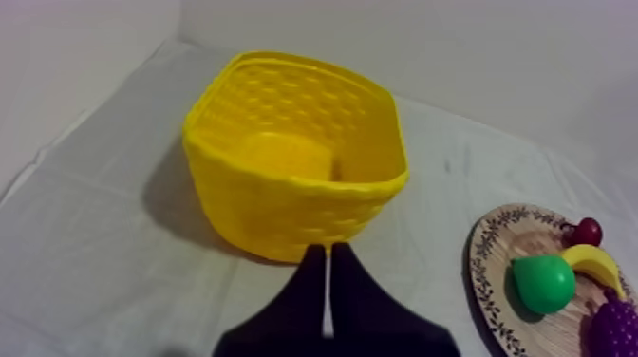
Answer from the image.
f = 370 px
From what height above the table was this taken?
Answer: Roughly 27.8 centimetres.
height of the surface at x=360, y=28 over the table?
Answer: Roughly 10.3 centimetres.
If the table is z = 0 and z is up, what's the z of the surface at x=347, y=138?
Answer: Roughly 3.0 centimetres.
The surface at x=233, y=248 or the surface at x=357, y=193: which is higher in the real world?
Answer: The surface at x=357, y=193.
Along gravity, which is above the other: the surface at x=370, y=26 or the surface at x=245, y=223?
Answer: The surface at x=370, y=26.
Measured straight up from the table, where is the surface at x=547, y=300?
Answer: Roughly 4.0 centimetres.
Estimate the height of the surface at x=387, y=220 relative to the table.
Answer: Roughly 0.0 centimetres.
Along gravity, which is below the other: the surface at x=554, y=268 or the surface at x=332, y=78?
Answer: The surface at x=554, y=268.
